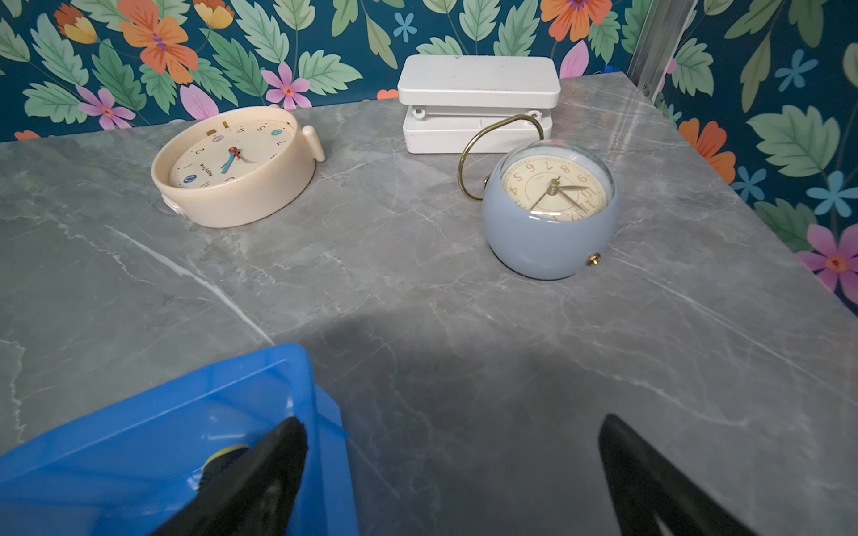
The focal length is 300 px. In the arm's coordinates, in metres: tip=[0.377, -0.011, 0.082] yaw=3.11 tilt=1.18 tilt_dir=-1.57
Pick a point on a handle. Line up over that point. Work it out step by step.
Handle: pixel (308, 131)
Where the gripper would land: (457, 466)
Error right in the image ≈ -0.129 m
Error up in the image ≈ 0.244 m
Image right, in the arm's axes = (cos(yaw), sin(yaw)) = (cos(3.11), sin(3.11)) = (-1.000, 0.032)
Image up, in the arm's axes = (-sin(yaw), cos(yaw)) = (-0.032, -1.000)
Move = error right × image right + error up × image up = -0.129 × (-1.000, 0.032) + 0.244 × (-0.032, -1.000) = (0.121, -0.248) m
Goal = tip + move = (0.377, -0.011) + (0.121, -0.248) = (0.498, -0.259) m
Distance to move = √(0.121² + (-0.248)²) = 0.276 m
Lined up before the move (within 0.02 m)? 0.276 ≥ 0.02, so no
